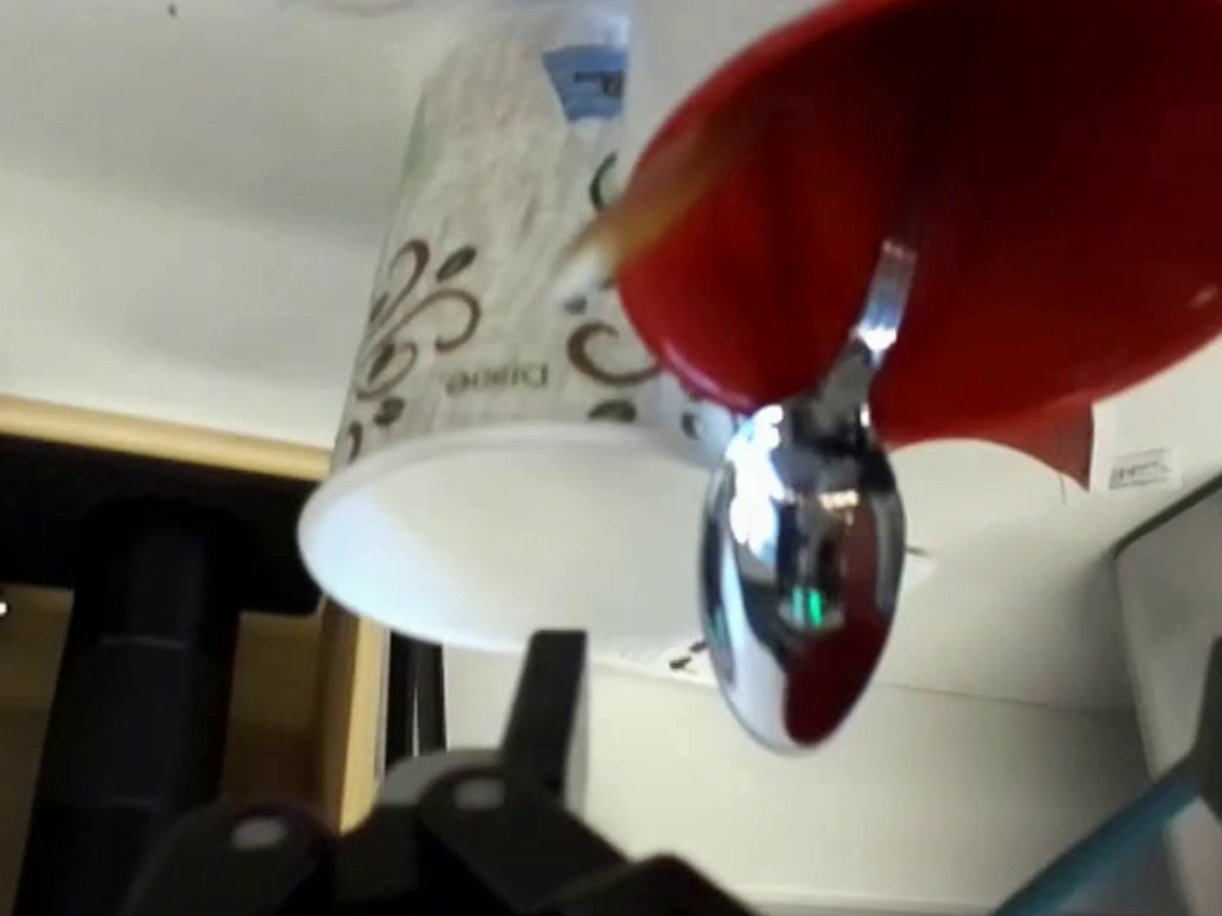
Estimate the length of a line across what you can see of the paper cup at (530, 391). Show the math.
Actual span ~ 12.7 cm
Opposite edges: (487, 649), (595, 13)
Span in the image = sqrt((595 - 487)**2 + (649 - 13)**2) = 645 px
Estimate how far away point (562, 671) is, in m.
0.145
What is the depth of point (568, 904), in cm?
9.5
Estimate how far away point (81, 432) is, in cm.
37.0
